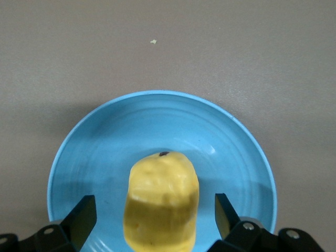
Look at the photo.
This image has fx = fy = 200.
How far must the jaws travel forward to reach the level of the plate @ (157, 121)?
Roughly 25mm ahead of the tips.
How far must the jaws travel forward to reach the level of the small crumb @ (152, 42)?
Roughly 36mm ahead of the tips.
how far is the small crumb @ (152, 42) off the gripper centerline, left or right?
Just about 4mm to the left.
In the left-right direction, how far is the potato @ (162, 207) from the fingers?
6mm to the right to line up with the potato @ (162, 207).
With a tolerance of 40mm, is the gripper pointed at the plate @ (157, 121)?
no
camera image wise should i go up or down to be aiming at the small crumb @ (152, 42)
Up, as the camera sees it.
